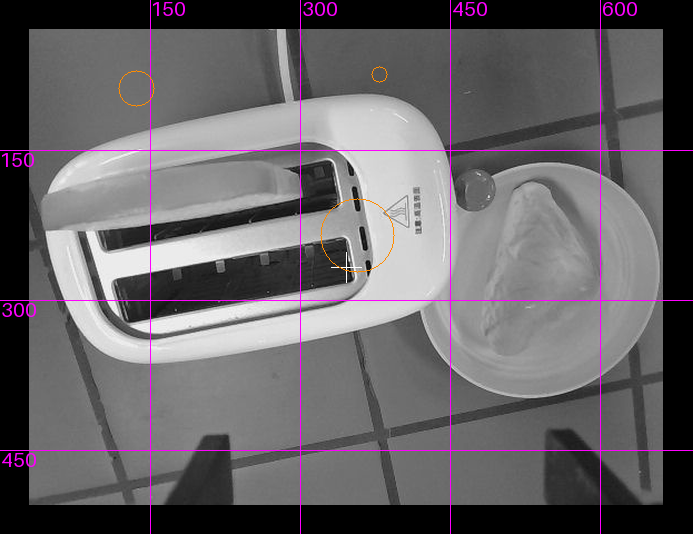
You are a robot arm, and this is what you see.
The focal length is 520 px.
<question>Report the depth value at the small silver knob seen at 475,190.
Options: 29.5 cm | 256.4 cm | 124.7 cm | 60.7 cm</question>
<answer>29.5 cm</answer>
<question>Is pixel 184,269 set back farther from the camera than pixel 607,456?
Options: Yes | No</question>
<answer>No</answer>
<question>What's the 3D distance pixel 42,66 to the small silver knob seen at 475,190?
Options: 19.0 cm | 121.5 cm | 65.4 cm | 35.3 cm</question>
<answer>35.3 cm</answer>
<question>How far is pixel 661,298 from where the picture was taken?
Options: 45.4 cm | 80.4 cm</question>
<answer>45.4 cm</answer>
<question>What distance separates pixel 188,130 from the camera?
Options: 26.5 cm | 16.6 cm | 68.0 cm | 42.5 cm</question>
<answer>26.5 cm</answer>
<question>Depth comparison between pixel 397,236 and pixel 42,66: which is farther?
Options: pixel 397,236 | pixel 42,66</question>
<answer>pixel 42,66</answer>
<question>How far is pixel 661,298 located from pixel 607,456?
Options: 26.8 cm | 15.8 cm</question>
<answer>15.8 cm</answer>
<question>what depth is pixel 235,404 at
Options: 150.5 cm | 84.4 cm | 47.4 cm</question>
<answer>47.4 cm</answer>
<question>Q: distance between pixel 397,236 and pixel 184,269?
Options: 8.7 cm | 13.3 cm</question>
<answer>13.3 cm</answer>
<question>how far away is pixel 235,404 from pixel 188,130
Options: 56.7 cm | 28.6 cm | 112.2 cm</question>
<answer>28.6 cm</answer>
